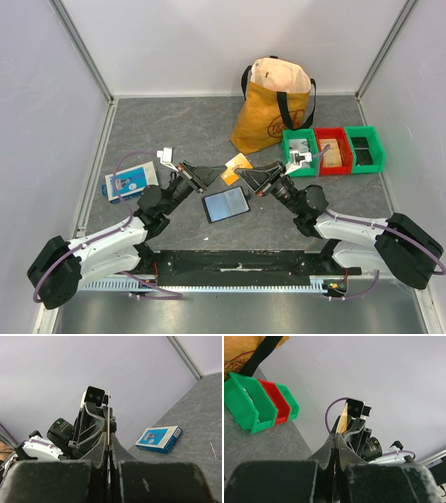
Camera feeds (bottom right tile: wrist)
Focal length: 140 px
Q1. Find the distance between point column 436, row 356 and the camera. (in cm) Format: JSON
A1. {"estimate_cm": 69.5}

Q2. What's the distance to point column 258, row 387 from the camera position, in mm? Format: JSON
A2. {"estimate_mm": 494}

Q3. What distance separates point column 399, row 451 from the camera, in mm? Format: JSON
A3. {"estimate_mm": 456}

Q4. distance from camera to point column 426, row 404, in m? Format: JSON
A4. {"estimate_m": 0.722}

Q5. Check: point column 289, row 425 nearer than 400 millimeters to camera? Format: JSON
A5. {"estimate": false}

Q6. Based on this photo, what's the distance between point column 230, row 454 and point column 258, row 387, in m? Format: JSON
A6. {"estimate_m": 0.256}

